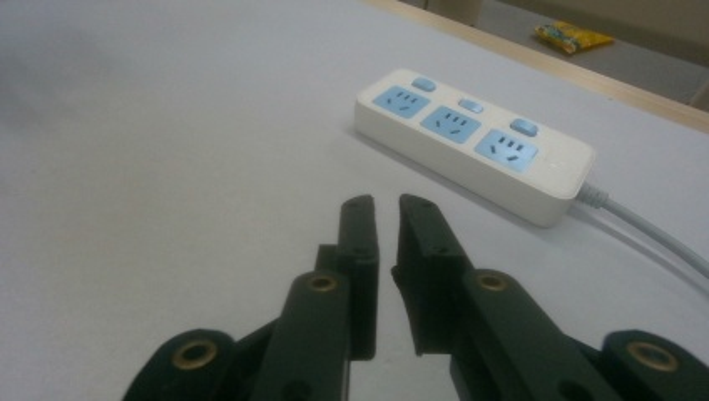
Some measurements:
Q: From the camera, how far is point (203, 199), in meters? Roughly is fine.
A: Looks like 0.24 m.
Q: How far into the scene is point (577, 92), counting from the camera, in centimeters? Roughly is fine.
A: 36 cm.
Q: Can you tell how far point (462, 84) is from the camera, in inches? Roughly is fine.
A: Maybe 14 in.
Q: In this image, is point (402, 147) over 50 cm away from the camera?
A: Nope
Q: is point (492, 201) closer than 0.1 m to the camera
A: Nope
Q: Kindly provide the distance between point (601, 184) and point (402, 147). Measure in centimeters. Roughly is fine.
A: I'd say 15 cm.
